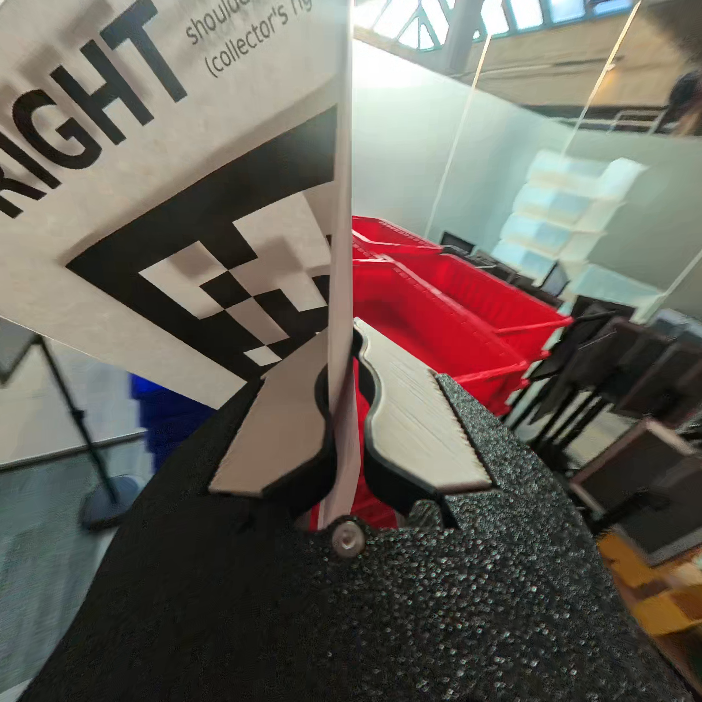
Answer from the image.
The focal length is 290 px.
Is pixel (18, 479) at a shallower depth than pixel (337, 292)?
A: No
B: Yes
A
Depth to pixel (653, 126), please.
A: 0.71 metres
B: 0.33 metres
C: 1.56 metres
C
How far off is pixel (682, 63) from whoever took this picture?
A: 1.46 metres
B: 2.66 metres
A
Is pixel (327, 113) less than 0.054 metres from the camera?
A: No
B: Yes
A
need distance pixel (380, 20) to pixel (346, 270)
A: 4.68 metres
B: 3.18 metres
A
